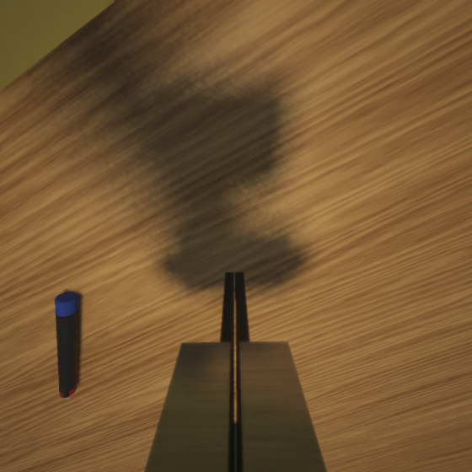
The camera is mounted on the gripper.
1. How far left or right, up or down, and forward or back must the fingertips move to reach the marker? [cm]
Left by 11.9cm, down by 5.4cm and forward by 0.9cm.
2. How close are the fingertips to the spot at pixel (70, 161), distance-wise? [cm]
10.6cm.
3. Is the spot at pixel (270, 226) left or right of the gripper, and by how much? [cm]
Right by 2.2cm.
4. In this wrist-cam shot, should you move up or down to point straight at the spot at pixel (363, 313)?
Down.
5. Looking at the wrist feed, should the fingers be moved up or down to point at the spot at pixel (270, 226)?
Up.
